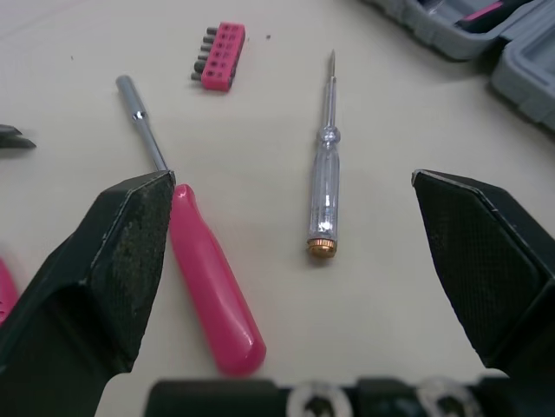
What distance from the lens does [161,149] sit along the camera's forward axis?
19.3 cm

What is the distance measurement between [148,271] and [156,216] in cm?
1.4

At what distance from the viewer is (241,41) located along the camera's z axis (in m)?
0.226

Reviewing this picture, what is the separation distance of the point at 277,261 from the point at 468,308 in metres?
0.097

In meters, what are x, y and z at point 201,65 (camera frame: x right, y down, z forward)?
(-0.051, -0.092, 0.221)

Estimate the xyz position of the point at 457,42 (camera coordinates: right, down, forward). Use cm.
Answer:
(10.5, -9.7, 19.7)

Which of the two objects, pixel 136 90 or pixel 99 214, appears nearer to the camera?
pixel 99 214

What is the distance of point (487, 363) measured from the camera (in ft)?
0.218

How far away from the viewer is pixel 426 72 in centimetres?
20.3

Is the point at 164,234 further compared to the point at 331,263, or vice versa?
the point at 331,263

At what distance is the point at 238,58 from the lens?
223 mm

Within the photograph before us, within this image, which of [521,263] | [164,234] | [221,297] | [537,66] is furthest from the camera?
[537,66]

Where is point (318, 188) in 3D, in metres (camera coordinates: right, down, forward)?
(0.020, -0.010, 0.173)

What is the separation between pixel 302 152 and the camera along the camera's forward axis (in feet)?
0.610

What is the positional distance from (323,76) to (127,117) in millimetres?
123

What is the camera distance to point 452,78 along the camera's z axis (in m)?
0.200

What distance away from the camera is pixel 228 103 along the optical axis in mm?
208

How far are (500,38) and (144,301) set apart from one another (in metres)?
0.232

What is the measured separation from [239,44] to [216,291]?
0.166 m

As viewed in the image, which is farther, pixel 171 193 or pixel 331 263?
pixel 331 263

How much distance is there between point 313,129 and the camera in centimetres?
19.3

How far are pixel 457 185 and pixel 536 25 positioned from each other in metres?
0.190

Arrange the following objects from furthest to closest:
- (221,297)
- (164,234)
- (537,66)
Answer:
(537,66) → (221,297) → (164,234)
